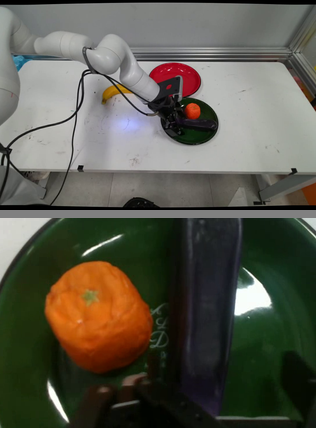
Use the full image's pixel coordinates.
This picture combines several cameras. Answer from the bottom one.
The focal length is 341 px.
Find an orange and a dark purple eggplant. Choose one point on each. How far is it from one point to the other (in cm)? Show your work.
Orange: pixel (97, 315), depth ≈ 18.2 cm
Dark purple eggplant: pixel (206, 285), depth ≈ 18.6 cm
Offset across the image ≈ 6.1 cm
Depth offset = 18.6 - 18.2 = 0.4 cm
Straight-line distance = sqrt(offset across the image^2 + depth offset^2) = sqrt(6.1^2 + 0.4^2) = 6.1 cm
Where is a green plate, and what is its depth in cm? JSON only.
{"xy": [290, 330], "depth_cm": 22.2}
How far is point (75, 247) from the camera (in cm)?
23.2
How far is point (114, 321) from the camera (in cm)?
18.3
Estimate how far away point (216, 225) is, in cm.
18.7
